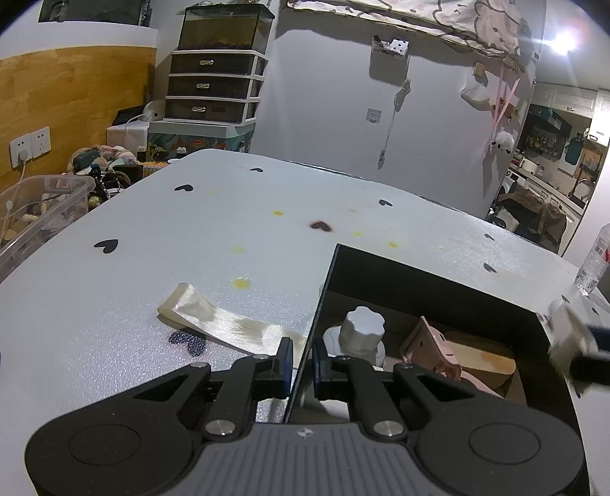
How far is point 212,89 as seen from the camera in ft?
2.671

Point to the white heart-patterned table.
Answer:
(229, 237)

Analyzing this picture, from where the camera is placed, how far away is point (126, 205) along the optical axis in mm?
329

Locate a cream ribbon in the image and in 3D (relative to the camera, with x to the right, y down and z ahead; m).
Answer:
(217,319), at (-0.068, 0.032, 0.216)

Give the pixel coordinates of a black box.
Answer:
[327, 291]

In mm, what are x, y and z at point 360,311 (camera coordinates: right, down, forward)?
(40, 24, 203)

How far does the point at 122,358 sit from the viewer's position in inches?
6.49

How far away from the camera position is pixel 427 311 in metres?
0.222

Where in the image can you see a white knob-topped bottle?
(362, 328)

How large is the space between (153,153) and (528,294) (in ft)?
3.879

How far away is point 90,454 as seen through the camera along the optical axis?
0.133 feet

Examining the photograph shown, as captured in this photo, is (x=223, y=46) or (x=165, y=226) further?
(x=223, y=46)

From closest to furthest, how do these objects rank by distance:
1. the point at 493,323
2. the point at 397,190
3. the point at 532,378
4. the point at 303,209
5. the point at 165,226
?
the point at 532,378 < the point at 493,323 < the point at 165,226 < the point at 303,209 < the point at 397,190

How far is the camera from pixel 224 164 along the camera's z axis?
0.519 metres

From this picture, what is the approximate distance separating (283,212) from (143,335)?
0.867 feet

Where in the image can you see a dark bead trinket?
(189, 340)

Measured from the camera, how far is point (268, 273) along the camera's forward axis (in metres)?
0.279

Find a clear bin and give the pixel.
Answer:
[38,210]

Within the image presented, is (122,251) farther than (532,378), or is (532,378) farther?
(122,251)

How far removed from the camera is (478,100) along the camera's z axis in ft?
2.794

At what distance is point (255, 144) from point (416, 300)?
3.744 ft

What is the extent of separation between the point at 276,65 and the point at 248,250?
1.048 meters

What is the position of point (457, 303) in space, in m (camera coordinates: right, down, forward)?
(0.127, 0.021, 0.212)
